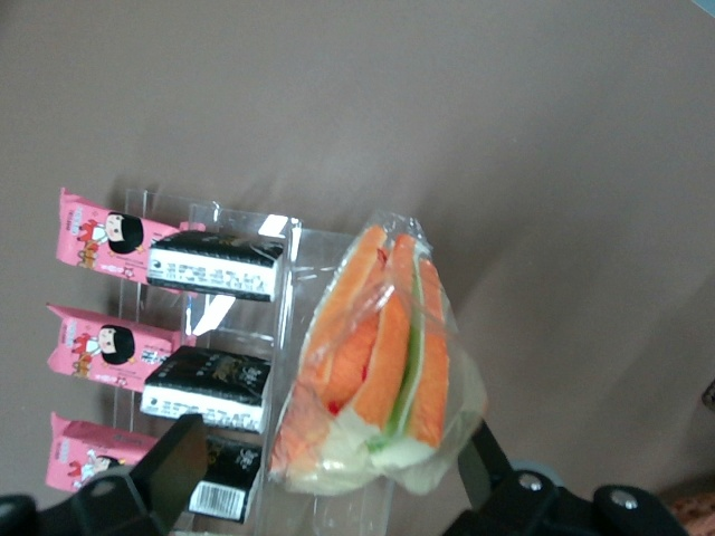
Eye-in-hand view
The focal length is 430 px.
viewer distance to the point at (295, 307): 25.8 centimetres
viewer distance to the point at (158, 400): 25.3 centimetres
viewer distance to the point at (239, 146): 37.2 centimetres
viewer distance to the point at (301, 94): 36.3 centimetres
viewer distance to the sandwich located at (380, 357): 15.0 centimetres
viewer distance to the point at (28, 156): 38.3 centimetres
